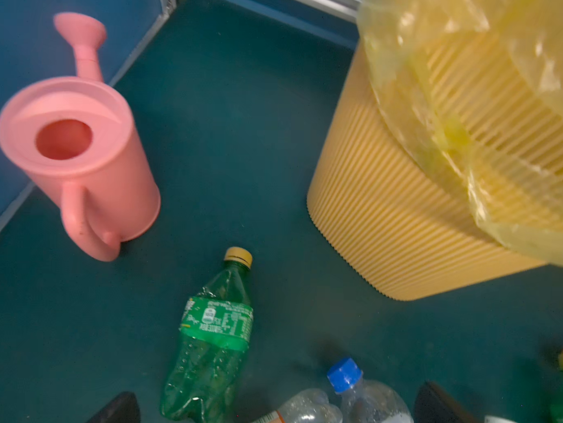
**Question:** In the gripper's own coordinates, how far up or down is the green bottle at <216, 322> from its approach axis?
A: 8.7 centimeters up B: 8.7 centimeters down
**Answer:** B

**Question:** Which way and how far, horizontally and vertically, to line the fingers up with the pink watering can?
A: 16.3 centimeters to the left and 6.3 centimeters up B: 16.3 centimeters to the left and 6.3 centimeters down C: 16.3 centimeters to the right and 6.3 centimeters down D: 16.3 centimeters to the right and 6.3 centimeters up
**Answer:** A

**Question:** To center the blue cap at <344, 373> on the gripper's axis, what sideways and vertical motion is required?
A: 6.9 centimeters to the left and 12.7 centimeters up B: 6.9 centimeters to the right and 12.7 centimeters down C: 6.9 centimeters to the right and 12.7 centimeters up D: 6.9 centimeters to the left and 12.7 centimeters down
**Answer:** B

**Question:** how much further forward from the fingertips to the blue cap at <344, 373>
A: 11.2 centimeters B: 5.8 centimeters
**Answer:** A

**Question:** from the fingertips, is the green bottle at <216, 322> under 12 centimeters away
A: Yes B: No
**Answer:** B

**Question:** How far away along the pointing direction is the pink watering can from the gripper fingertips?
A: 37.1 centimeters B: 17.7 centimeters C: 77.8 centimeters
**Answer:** B

